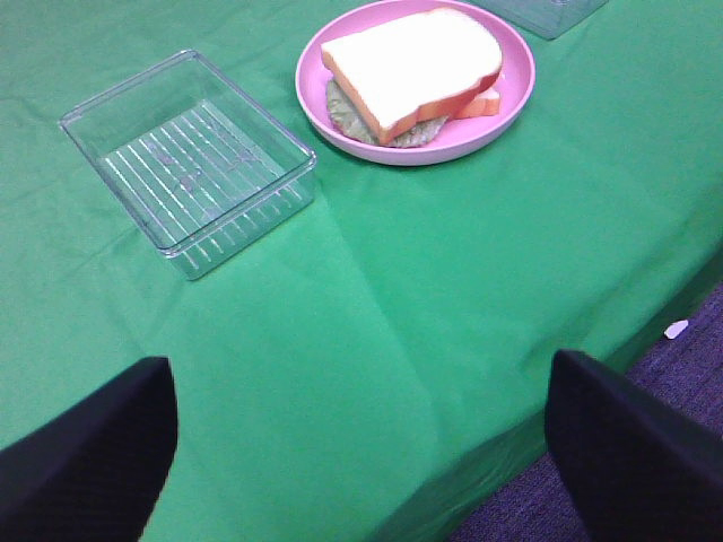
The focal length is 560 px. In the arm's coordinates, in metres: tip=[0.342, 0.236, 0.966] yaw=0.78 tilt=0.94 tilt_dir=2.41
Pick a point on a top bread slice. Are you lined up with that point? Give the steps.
Top bread slice: at (408, 70)
Where the gripper would land if it went straight down: (382, 528)
Offset right in the picture ≈ 0.029 m
Offset up in the picture ≈ 0.347 m
Picture right, in the arm's axes = (cos(yaw), sin(yaw)) = (cos(0.78), sin(0.78)) = (0.711, 0.703)
Picture up, in the arm's axes = (-sin(yaw), cos(yaw)) = (-0.703, 0.711)
Move = offset right × picture right + offset up × picture up = 0.029 × (0.711, 0.703) + 0.347 × (-0.703, 0.711) = (-0.223, 0.267) m
Target = tip + move = (0.342, 0.236) + (-0.223, 0.267) = (0.119, 0.503) m
Distance to move = √((-0.223)² + 0.267²) = 0.348 m
Lined up (within 0.02 m)? 0.348 ≥ 0.02, so no
